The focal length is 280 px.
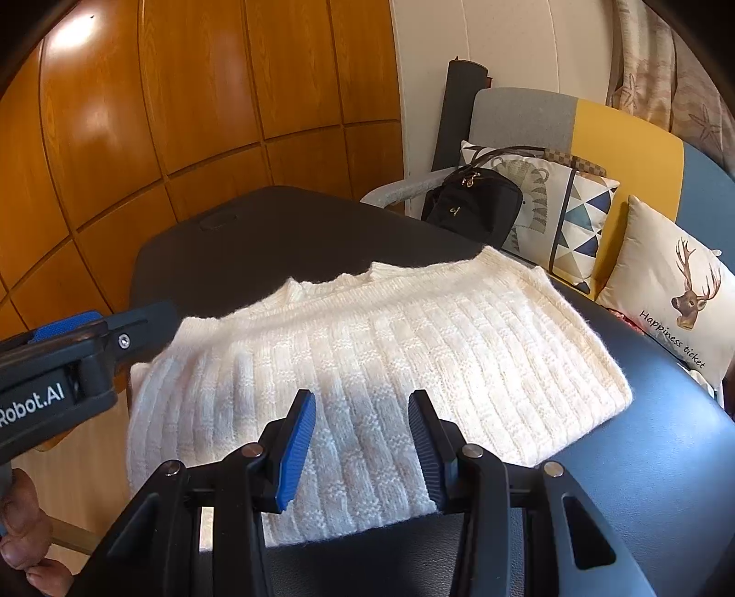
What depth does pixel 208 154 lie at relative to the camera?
28.72 inches

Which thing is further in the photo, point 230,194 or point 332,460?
point 230,194

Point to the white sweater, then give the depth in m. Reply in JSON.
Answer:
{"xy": [377, 358], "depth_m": 0.215}

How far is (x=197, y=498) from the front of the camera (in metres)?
0.061

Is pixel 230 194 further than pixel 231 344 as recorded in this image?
Yes

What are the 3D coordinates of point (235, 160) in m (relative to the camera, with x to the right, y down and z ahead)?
(-0.441, -0.565, 0.808)

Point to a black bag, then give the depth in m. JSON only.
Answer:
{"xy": [473, 207], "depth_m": 0.658}

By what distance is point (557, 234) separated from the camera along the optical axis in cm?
57.2

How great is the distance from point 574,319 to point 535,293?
54 mm

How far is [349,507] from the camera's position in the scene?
0.150 m

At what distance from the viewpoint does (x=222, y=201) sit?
85.7 centimetres

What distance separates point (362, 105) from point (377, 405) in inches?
51.73

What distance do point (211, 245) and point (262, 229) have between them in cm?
12.2

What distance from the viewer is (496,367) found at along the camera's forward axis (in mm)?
200

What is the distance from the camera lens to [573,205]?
51.3cm

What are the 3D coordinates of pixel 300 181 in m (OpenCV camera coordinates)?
(-0.246, -0.569, 1.032)

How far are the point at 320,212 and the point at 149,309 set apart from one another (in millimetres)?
546

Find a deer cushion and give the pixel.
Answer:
(680, 294)

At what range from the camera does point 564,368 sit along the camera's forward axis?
0.195 m

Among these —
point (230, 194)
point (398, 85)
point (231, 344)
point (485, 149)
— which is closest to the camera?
point (231, 344)

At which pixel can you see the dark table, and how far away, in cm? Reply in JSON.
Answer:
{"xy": [285, 225], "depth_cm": 55.5}
